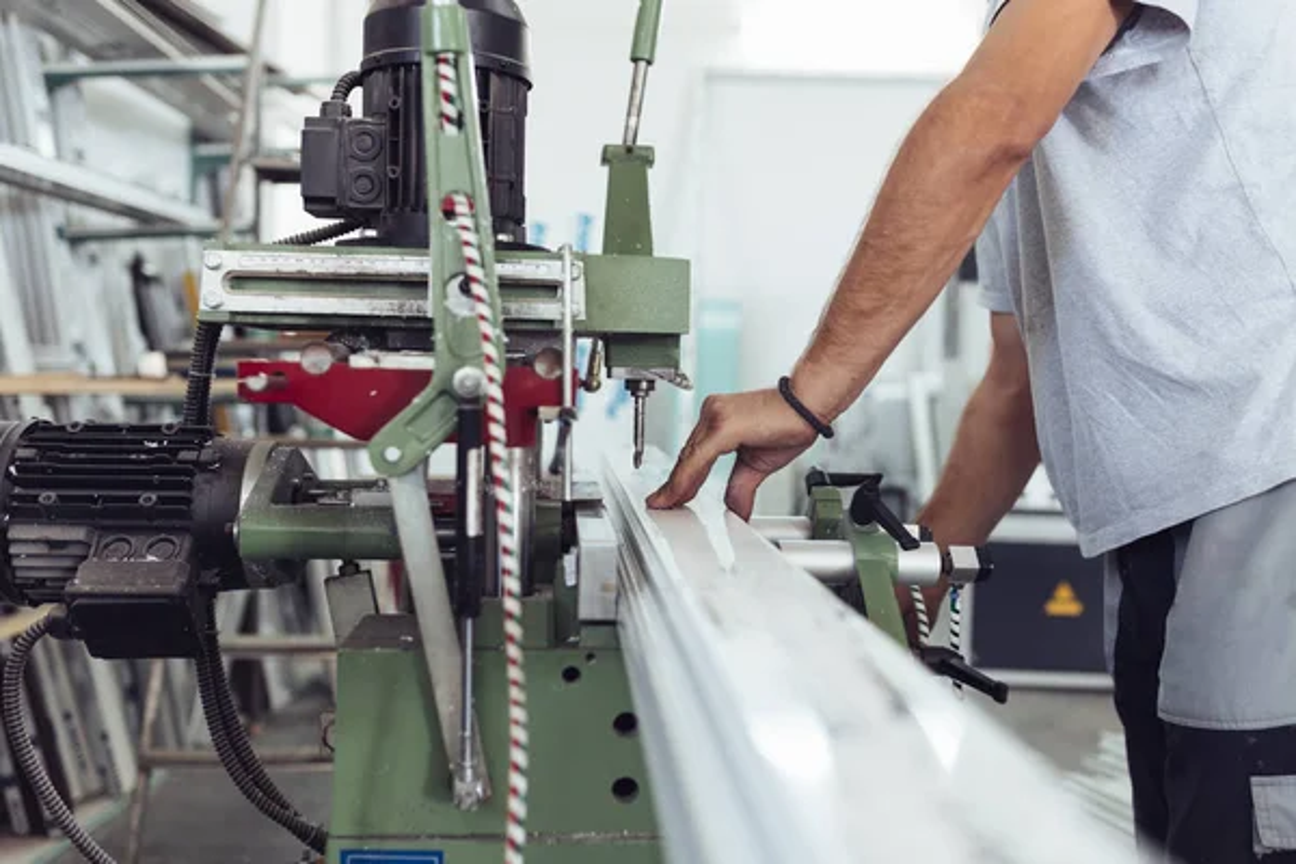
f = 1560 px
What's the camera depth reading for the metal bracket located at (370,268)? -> 4.9 ft
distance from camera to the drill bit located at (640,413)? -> 5.6 ft
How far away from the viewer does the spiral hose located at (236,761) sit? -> 5.6 ft
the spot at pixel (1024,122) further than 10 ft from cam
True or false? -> false
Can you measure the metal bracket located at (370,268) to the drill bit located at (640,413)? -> 1.2 ft
